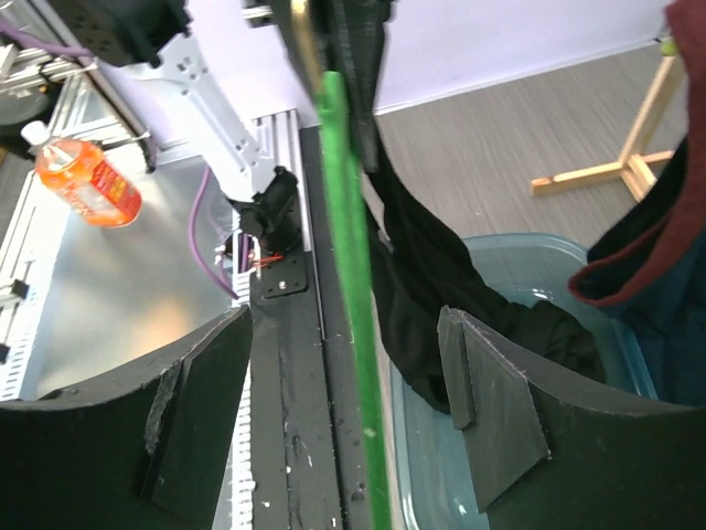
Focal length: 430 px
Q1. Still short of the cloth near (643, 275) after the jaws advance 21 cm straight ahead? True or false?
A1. False.

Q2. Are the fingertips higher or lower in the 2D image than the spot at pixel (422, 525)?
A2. Higher.

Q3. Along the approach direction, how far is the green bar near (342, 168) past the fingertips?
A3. Approximately 3.7 cm.

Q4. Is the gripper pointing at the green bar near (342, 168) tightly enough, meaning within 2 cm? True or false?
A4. False.

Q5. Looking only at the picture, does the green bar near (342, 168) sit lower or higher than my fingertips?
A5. Higher.

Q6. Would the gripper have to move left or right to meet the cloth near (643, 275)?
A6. Right.

